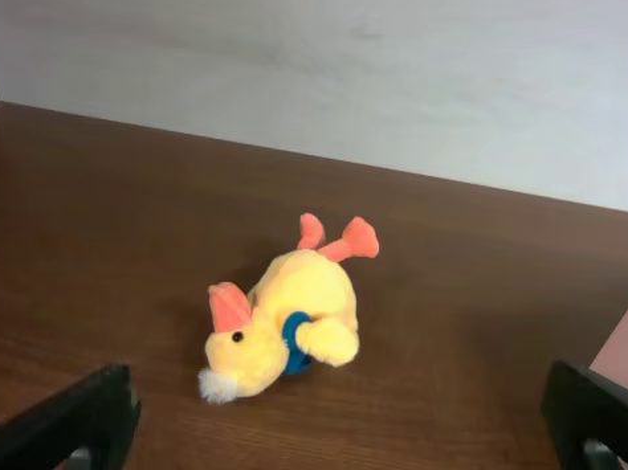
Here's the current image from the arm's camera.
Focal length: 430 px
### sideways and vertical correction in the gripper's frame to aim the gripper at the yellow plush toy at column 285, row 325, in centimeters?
3.6 cm left, 9.7 cm down.

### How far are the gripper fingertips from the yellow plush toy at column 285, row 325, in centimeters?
17.7 cm.

